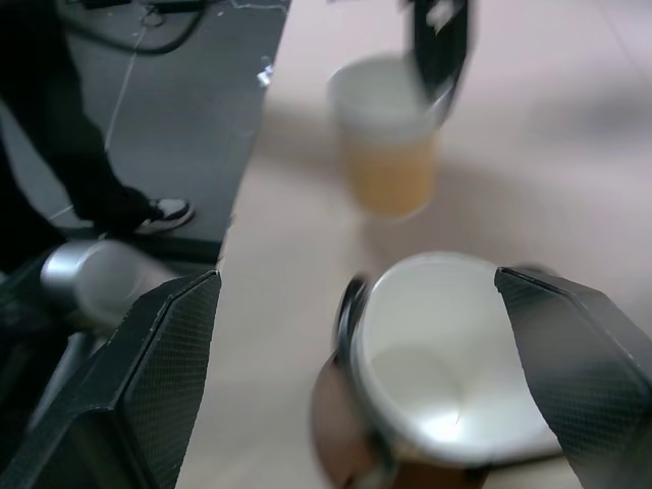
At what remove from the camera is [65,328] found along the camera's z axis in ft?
1.22

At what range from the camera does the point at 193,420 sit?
78 mm

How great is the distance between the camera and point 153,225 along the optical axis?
1.24 meters

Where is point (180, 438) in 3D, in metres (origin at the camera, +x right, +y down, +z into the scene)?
(-0.025, 0.035, 0.071)

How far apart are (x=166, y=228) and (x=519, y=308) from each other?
1.29m

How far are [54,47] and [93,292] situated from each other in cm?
73.9

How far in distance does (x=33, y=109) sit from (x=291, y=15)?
72.1 cm

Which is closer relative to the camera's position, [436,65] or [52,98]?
[436,65]

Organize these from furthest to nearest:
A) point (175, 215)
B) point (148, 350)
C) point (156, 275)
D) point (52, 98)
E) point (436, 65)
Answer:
1. point (175, 215)
2. point (52, 98)
3. point (156, 275)
4. point (436, 65)
5. point (148, 350)

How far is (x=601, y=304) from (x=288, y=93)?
370 millimetres

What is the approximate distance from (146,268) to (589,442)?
1.385 ft

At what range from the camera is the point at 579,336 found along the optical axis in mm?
70

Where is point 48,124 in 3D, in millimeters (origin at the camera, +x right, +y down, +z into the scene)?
(-621, -277, 897)

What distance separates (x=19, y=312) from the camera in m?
0.34

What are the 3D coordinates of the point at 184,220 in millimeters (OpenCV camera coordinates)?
(-443, -83, 1295)

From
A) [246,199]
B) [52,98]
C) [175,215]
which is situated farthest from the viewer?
[175,215]

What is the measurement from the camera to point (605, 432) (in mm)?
64

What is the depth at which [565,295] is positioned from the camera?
0.249ft

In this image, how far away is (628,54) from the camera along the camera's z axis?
444 mm

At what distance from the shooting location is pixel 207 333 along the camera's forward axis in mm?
90

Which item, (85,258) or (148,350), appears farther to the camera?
(85,258)

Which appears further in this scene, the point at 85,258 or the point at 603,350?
the point at 85,258

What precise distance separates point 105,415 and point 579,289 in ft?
0.28
